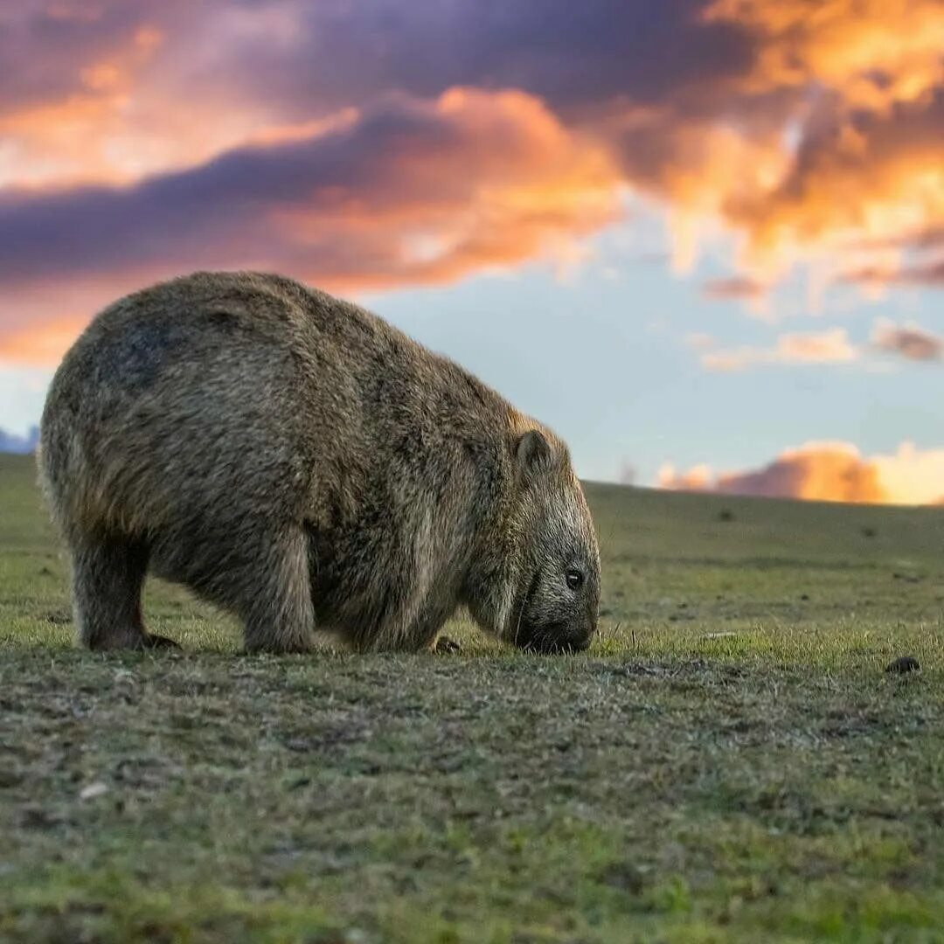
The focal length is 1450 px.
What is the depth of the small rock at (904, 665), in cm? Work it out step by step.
Edges: (885, 669), (919, 662)
Actual size: about 21.5 cm
Size in pixels = sqrt((919 - 885)^2 + (669 - 662)^2) = 35 px
Distance = focal length * actual size / size in pixels = 1450 * 21.5 / 35 = 890.7 cm
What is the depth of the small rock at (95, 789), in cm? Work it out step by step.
Edges: (78, 795), (107, 786)
Actual size: about 11.1 cm
Size in pixels = sqrt((107 - 78)^2 + (795 - 786)^2) = 30 px
Distance = focal length * actual size / size in pixels = 1450 * 11.1 / 30 = 536.5 cm
